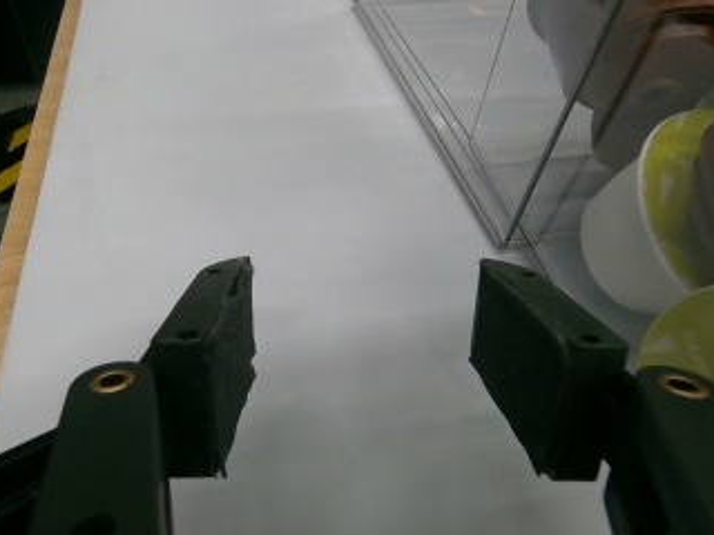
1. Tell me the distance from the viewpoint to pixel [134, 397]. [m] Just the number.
0.062
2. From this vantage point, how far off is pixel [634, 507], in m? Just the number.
0.074
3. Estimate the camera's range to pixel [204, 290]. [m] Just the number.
0.087
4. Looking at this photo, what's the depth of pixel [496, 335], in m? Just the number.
0.115
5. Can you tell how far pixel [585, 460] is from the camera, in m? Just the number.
0.088
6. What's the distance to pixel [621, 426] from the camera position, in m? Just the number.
0.080
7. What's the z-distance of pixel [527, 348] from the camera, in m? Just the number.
0.095
